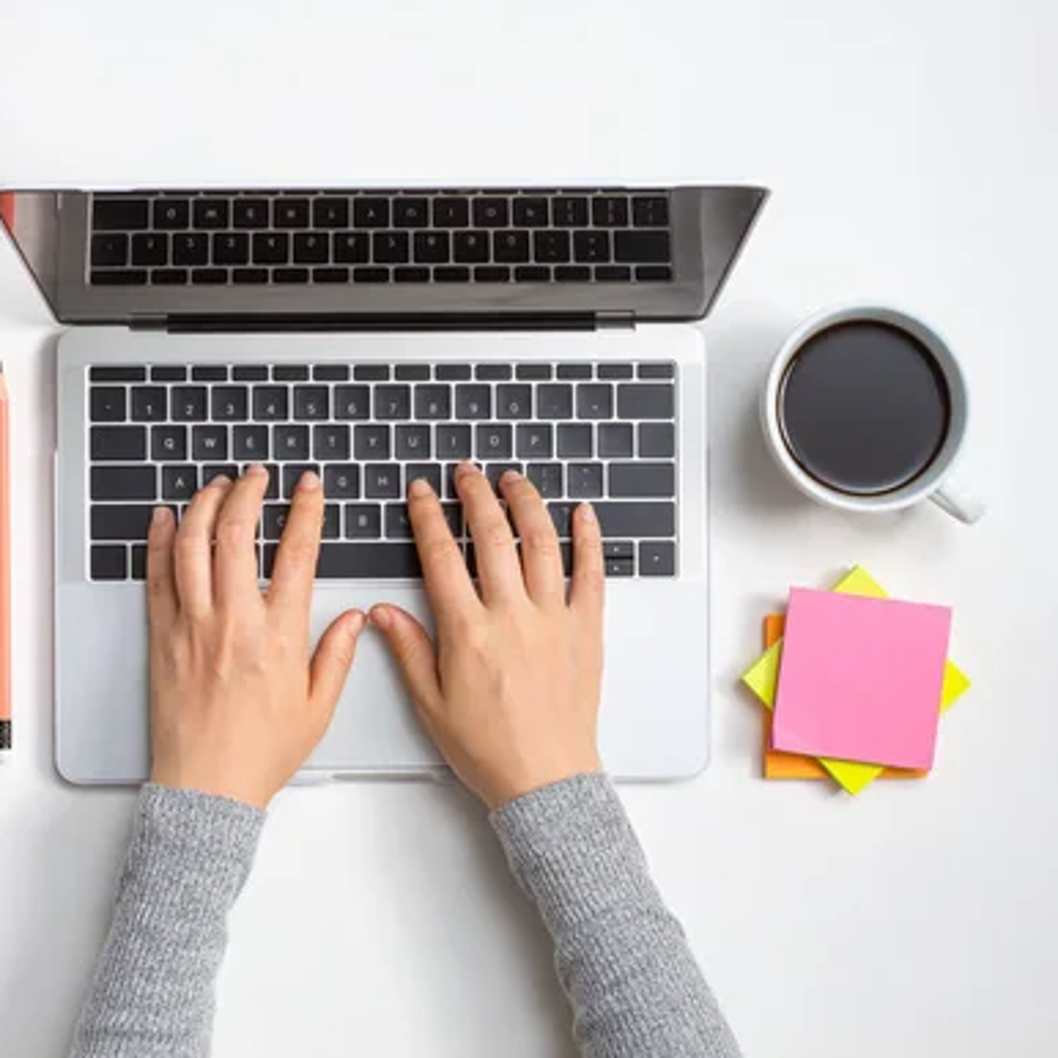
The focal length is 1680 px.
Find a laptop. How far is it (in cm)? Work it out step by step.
Pixel: (379, 412)
Opposite edges: (61, 417), (703, 417)
Size in pixels = 703 − 61 = 642 px
Physical size ≈ 30.1 cm
Distance from the camera = focal length × physical size / size in pixels = 1680 × 30.1 / 642 = 78.8 cm
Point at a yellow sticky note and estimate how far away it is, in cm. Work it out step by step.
Pixel: (774, 667)
Opposite edges: (840, 579), (864, 788)
Size in pixels = √((864 − 840)² + (788 − 579)²) = 210 px
Physical size ≈ 10.0 cm
Distance from the camera = focal length × physical size / size in pixels = 1680 × 10.0 / 210 = 80.0 cm
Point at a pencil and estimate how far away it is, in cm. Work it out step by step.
Pixel: (1, 566)
Opposite edges: (1, 363), (4, 757)
Size in pixels = √((4 − 1)² + (757 − 363)²) = 394 px
Physical size ≈ 18.7 cm
Distance from the camera = focal length × physical size / size in pixels = 1680 × 18.7 / 394 = 79.7 cm
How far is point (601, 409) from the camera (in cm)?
78.7
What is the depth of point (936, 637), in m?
0.797
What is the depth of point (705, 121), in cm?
81.7
